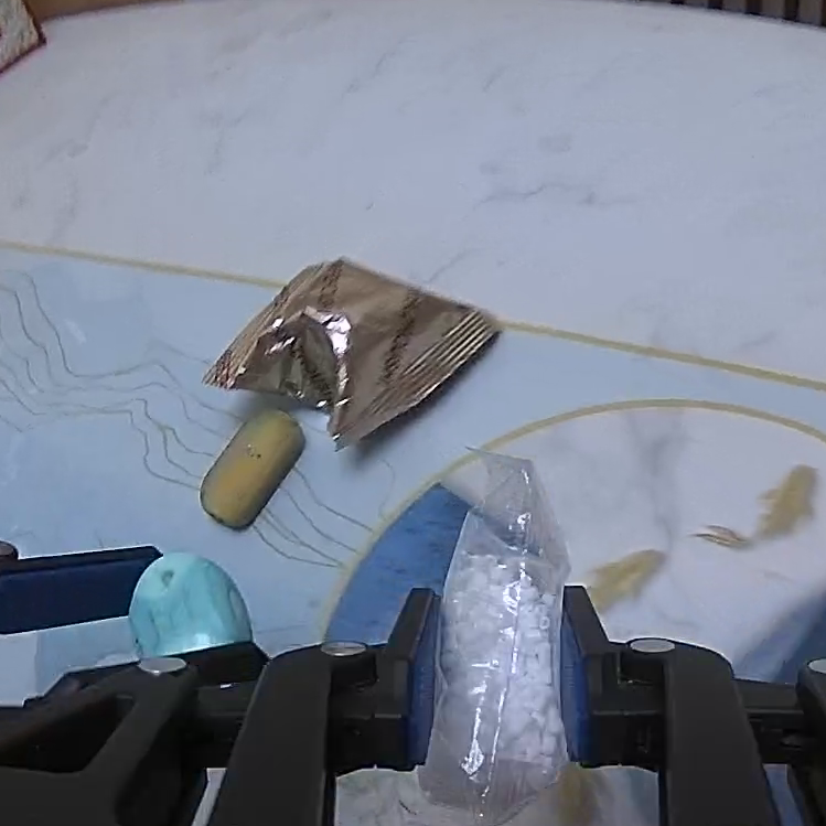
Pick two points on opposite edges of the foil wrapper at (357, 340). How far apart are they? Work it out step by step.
Real span ≈ 6.0 cm
Edges: (325, 411), (387, 277)
Span in pixels = sqrt((387 - 325)^2 + (411 - 277)^2) = 148 px
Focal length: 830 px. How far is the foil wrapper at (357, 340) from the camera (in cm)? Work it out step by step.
Distance = focal length * real span / span in pixels = 830 * 6.0 / 148 = 33.6 cm
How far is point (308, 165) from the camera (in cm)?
45.5
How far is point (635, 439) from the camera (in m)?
0.32
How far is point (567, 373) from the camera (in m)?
0.34
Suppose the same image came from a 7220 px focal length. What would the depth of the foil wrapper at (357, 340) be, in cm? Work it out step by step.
Distance = focal length * real span / span in pixels = 7220 * 6.0 / 148 = 292.7 cm
